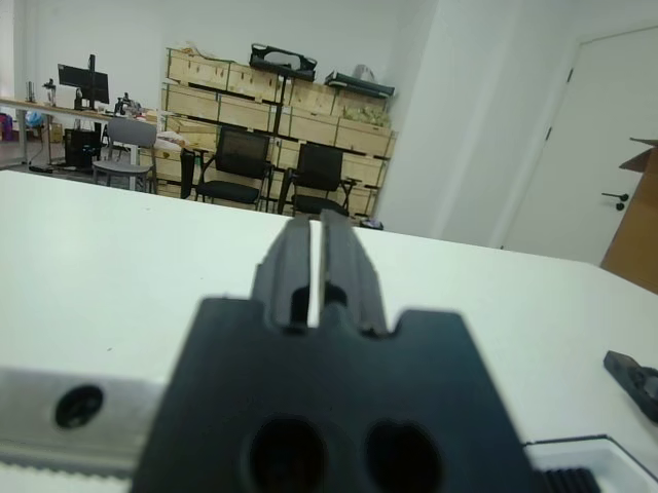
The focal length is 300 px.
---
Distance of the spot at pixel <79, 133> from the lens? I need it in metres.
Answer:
3.16 m or so.
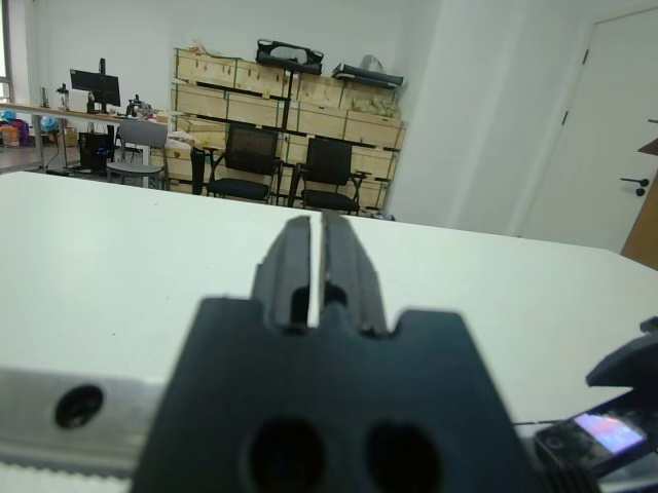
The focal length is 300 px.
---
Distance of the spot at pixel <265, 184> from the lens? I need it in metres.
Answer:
It's roughly 2.73 m from the lens.
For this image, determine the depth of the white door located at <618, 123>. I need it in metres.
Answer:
Somewhere near 1.76 m.
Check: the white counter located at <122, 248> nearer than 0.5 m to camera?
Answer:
Yes
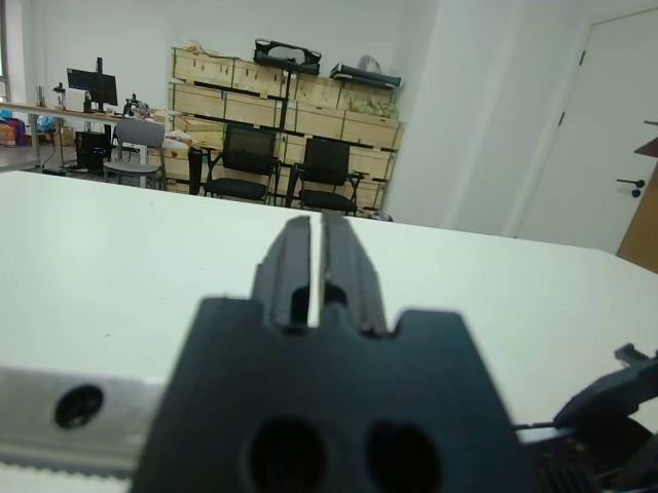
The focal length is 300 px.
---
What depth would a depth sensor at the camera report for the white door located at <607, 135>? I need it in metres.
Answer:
It's about 1.87 m away.
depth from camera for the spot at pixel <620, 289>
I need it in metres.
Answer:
The spot at pixel <620, 289> sits about 0.52 m away.
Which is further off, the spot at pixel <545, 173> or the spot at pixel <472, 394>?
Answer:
Looks like the spot at pixel <545, 173>.
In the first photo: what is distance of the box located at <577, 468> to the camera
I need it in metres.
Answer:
Depth: 0.18 m.
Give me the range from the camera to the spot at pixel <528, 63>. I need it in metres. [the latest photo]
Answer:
Depth: 2.22 m.
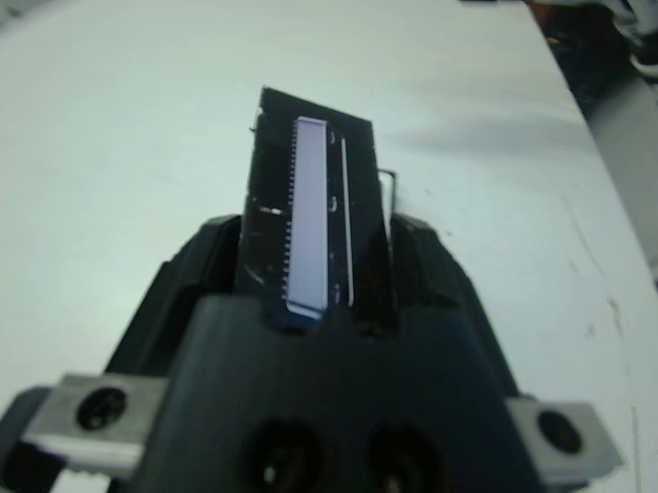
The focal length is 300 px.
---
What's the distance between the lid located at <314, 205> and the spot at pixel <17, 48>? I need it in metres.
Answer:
The distance is about 0.58 m.
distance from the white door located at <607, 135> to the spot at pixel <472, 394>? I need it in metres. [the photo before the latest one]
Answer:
Best guess: 2.69 m.
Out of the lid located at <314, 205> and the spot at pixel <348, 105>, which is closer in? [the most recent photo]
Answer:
Pretty sure it's the lid located at <314, 205>.
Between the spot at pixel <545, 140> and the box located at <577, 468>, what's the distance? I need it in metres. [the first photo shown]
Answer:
Estimated: 2.94 m.
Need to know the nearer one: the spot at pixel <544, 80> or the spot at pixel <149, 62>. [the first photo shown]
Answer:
Should be the spot at pixel <544, 80>.
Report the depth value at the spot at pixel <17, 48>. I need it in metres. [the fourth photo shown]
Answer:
About 0.41 m from the camera.
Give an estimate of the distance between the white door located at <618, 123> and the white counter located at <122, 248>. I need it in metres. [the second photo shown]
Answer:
About 2.61 m, straight-line.
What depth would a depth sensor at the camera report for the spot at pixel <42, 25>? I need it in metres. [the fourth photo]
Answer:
The spot at pixel <42, 25> sits about 0.45 m away.
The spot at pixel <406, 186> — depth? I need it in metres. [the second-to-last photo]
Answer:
Estimated at 2.71 m.
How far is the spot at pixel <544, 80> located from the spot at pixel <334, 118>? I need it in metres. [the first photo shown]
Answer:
I get 1.69 m.
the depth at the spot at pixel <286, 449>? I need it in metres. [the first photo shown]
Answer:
It's roughly 0.04 m from the lens.
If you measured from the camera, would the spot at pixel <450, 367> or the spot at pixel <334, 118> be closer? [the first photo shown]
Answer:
That would be the spot at pixel <450, 367>.
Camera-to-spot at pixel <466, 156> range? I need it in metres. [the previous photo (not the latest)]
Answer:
About 2.53 m.
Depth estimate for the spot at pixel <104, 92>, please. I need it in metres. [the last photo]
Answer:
Roughly 0.34 m from the viewpoint.
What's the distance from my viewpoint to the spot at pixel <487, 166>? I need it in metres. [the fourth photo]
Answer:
Its depth is about 0.28 m.
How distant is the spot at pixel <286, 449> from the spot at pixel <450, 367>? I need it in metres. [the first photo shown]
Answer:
My estimate is 0.03 m.
